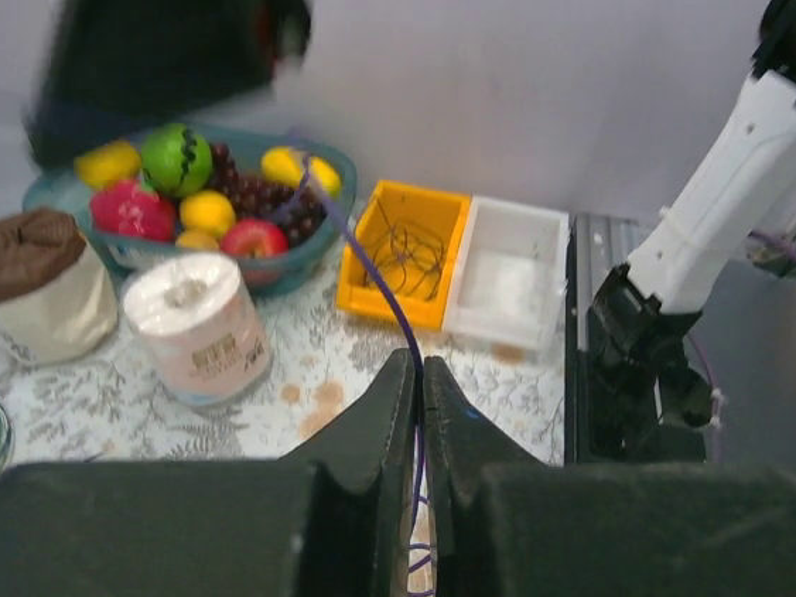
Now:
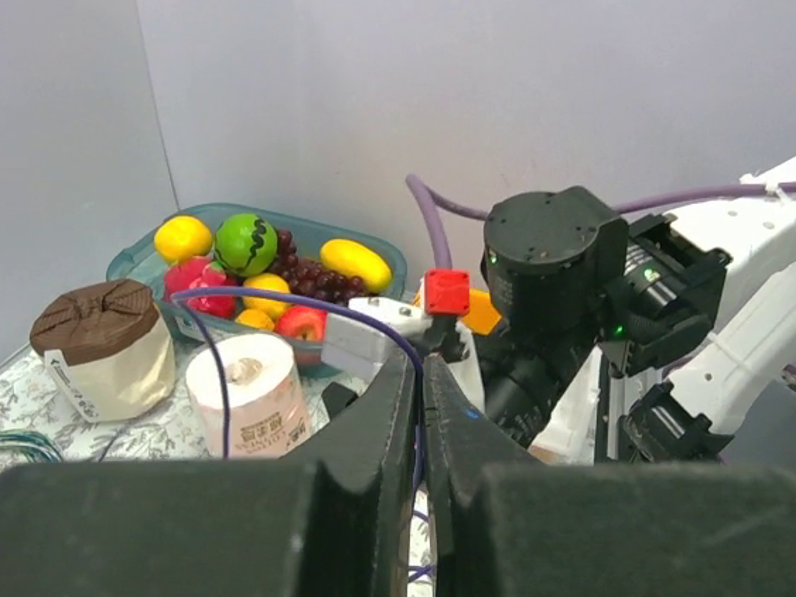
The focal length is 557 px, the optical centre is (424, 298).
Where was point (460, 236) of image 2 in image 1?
[411, 135]
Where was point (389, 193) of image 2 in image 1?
[330, 92]
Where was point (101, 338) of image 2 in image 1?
[21, 274]
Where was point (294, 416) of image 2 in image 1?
[249, 337]
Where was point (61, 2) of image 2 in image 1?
out of view
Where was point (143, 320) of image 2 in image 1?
[68, 250]
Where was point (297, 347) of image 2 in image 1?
[245, 265]
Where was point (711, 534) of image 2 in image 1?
on the gripper
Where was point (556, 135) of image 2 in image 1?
[506, 9]
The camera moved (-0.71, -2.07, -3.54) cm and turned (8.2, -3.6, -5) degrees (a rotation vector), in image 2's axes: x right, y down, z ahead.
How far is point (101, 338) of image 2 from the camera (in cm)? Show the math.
In image 1: (21, 274)
Lens distortion: small
Corrected for the turn = (21, 274) rotated by (-8.2, 3.6, 5) degrees = (72, 321)
Parallax in x = 72 - 101 = -29 px
Pixels from centre = 72 - 424 = -352 px
Depth = (focal length * move right - pixels from centre * move ahead) / parallax = (557 * (-0.71) - (-352) * (-3.54)) / (-29) = (-395.47 - 1246.08) / (-29) = -1641.55 / (-29) = 56.6 cm
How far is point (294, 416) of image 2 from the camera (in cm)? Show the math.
In image 1: (249, 337)
Lens distortion: small
Corrected for the turn = (249, 337) rotated by (-8.2, 3.6, 5) degrees = (278, 403)
Parallax in x = 278 - 294 = -16 px
Pixels from centre = 278 - 424 = -146 px
Depth = (focal length * move right - pixels from centre * move ahead) / parallax = (557 * (-0.71) - (-146) * (-3.54)) / (-16) = (-395.47 - 516.84) / (-16) = -912.31 / (-16) = 57.0 cm
